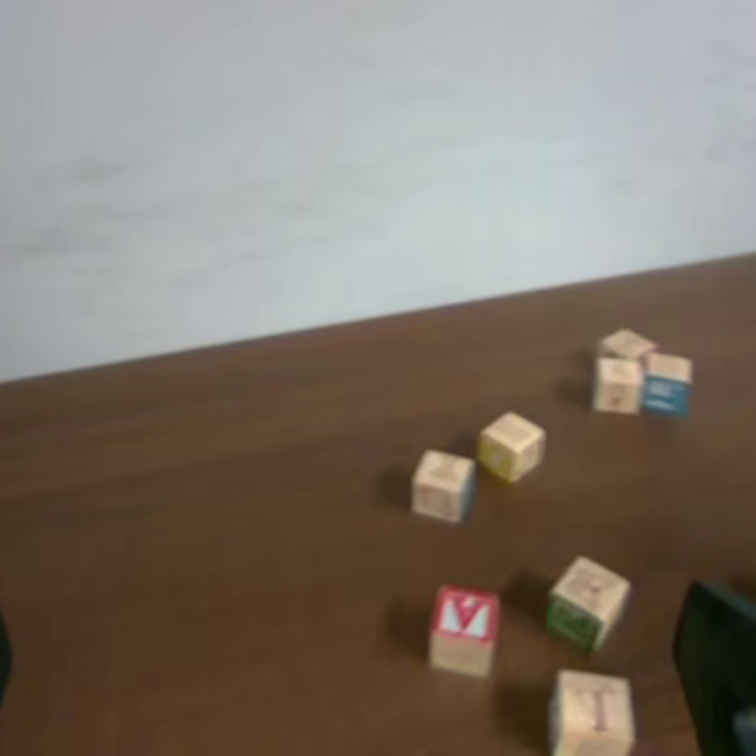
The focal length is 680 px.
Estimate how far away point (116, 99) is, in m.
0.48
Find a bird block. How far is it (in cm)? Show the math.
Location: (463, 637)
Edges: (457, 670), (472, 591)
Size in the image = √((472 − 457)² + (670 − 591)²) = 80 px
Real size ≈ 4.0 cm
Depth = focal length × real size / size in the image = 680 × 4.0 / 80 = 34.0 cm
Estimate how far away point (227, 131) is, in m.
0.51
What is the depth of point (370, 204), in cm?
57.7
